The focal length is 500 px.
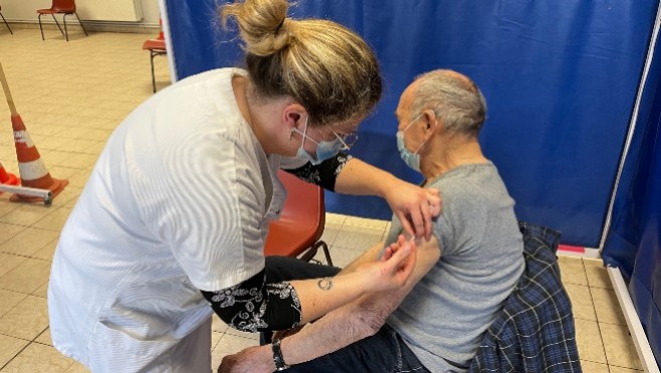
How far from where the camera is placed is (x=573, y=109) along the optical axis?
2.17m

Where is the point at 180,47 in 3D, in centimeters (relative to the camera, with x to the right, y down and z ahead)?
(-76, -70, 250)

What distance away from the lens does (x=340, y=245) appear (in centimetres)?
267

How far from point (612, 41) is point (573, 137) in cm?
43

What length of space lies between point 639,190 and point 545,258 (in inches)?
52.9

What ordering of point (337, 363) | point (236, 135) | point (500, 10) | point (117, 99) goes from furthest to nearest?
1. point (117, 99)
2. point (500, 10)
3. point (337, 363)
4. point (236, 135)

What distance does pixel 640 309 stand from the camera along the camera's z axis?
2.03 metres

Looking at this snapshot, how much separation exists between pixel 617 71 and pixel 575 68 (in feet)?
0.55

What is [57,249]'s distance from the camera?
110 cm

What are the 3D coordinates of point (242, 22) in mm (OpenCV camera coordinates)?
(-154, -288, 870)

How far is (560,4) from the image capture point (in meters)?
1.99

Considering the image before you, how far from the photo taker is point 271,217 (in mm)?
1118

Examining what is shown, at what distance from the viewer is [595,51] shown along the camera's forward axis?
6.72 ft

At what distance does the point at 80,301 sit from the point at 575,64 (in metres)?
2.02

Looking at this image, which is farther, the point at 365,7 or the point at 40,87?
the point at 40,87

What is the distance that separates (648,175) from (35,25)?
371 inches

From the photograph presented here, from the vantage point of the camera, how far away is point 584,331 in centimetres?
210

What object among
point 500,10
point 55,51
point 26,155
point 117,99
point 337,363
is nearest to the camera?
point 337,363

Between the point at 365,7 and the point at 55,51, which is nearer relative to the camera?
the point at 365,7

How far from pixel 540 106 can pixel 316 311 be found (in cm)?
169

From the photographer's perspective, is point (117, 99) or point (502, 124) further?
point (117, 99)

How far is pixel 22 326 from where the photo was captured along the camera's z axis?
2.17 meters

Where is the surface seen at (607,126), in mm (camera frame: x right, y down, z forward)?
(1220, -266, 2182)
